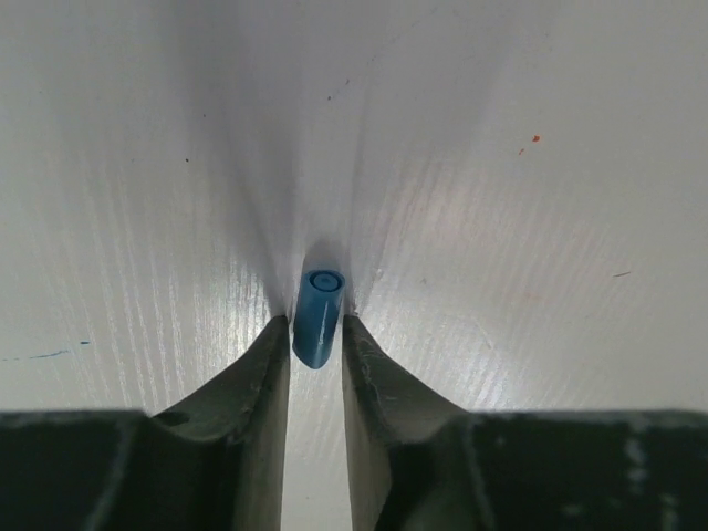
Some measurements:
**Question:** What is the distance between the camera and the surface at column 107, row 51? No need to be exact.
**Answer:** Approximately 4 in

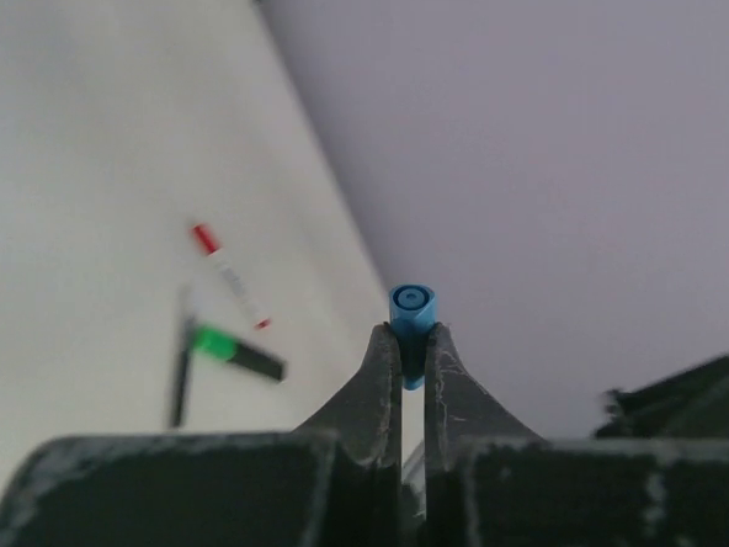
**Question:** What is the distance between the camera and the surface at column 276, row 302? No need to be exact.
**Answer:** Approximately 24 in

